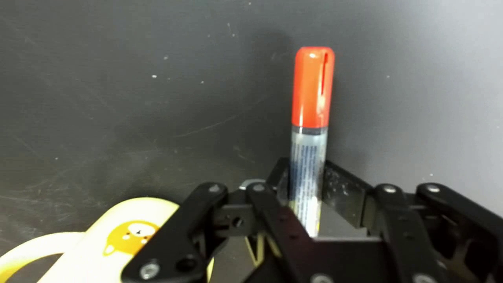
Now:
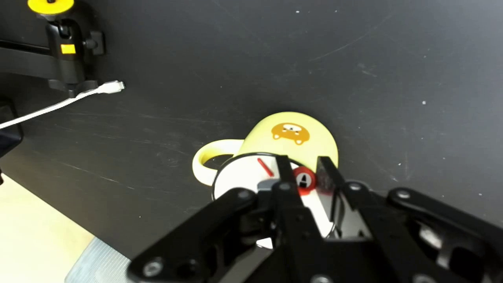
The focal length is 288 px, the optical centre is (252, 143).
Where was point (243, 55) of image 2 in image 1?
[84, 121]
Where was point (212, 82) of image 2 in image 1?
[42, 151]
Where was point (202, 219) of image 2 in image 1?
on the gripper
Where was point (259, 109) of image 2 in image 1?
[112, 190]
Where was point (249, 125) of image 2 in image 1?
[99, 209]
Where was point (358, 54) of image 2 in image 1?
[232, 135]
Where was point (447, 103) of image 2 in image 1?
hidden
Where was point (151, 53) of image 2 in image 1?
out of view
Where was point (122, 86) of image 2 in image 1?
out of view
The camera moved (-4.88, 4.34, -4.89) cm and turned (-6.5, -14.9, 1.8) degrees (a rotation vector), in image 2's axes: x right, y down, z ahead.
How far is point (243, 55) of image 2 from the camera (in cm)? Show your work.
Match in image 1: (84, 121)
Lens distortion: small
With the camera's turn undone = (84, 121) rotated by (6.5, 14.9, -1.8) degrees = (170, 95)
Shift in x = 170 - 243 = -73 px
Pixels from centre = 170 - 252 = -82 px
Depth = (focal length * move right - pixels from centre * move ahead) / shift = (288 * (-4.88) - (-82) * (-4.89)) / (-73) = (-1405.44 - 400.98) / (-73) = -1806.42 / (-73) = 24.7 cm
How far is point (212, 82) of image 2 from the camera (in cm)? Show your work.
Match in image 1: (42, 151)
Lens distortion: small
With the camera's turn undone = (42, 151) rotated by (6.5, 14.9, -1.8) degrees = (140, 124)
Shift in x = 140 - 212 = -72 px
Pixels from centre = 140 - 252 = -112 px
Depth = (focal length * move right - pixels from centre * move ahead) / shift = (288 * (-4.88) - (-112) * (-4.89)) / (-72) = (-1405.44 - 547.68) / (-72) = -1953.12 / (-72) = 27.1 cm
